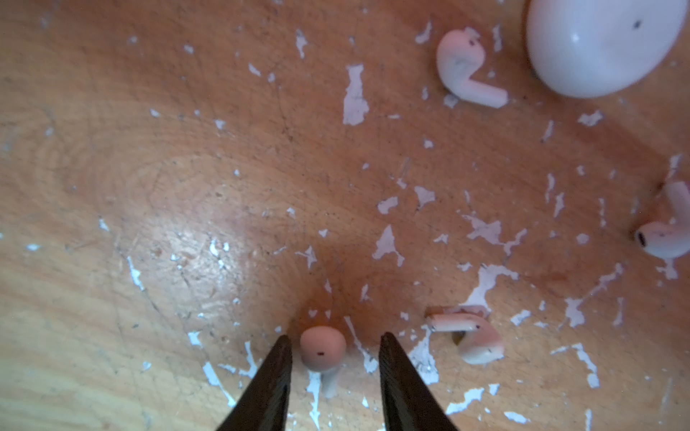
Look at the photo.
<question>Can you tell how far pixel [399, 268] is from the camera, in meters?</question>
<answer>About 0.101 metres</answer>
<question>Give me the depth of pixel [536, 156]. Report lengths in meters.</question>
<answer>About 0.102 metres</answer>
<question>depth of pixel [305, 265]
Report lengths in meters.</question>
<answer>About 0.096 metres</answer>
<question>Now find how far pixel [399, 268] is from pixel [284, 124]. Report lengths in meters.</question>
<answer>About 0.070 metres</answer>
